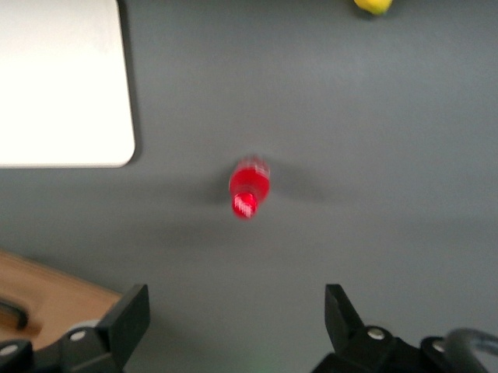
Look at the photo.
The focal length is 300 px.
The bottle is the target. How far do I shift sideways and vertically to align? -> The sideways and vertical offset from the gripper's axis to the bottle is 0.006 m to the right and 0.035 m up.
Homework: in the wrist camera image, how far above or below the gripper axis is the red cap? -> In the wrist view, the vertical jog that puts the tool tip in line with the red cap is 0.015 m up.
